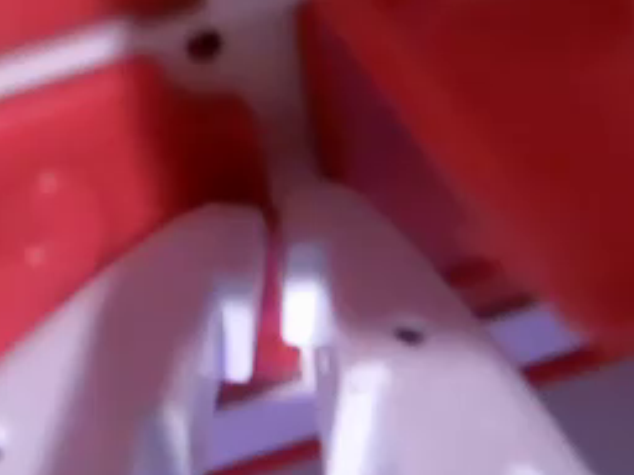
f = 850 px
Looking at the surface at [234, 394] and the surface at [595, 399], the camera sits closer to the surface at [234, 394].
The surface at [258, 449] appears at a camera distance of 8.7 cm.
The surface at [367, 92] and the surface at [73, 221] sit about 2.3 cm from each other.
